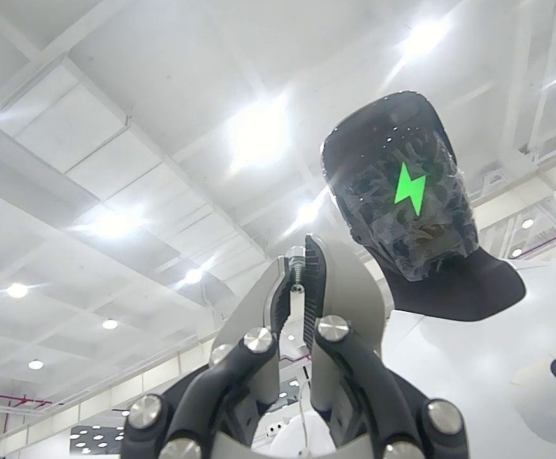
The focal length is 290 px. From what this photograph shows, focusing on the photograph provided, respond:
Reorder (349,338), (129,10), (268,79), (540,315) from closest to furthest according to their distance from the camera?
1. (349,338)
2. (540,315)
3. (129,10)
4. (268,79)

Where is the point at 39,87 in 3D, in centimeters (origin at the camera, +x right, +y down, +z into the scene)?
(-175.4, -104.2, 237.4)

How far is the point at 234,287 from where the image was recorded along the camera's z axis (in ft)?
13.802

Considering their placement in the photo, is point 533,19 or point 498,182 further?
point 498,182

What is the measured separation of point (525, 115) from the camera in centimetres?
301.0

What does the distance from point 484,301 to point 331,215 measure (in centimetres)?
335.8

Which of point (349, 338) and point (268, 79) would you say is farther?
point (268, 79)

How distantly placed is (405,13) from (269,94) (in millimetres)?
1267

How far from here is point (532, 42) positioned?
252.8 cm

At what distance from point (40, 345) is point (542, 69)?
6972 millimetres

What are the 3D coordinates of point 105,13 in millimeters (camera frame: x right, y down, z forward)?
(-1169, -1478, 2196)

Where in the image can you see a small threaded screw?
[296,269]

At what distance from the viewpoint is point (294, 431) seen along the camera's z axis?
327mm

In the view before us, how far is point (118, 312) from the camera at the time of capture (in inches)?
163.80

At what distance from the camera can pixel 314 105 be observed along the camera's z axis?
2751 millimetres

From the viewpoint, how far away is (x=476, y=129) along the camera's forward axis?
307.6 centimetres

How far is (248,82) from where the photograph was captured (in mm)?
2578

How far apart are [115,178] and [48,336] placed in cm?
288.4
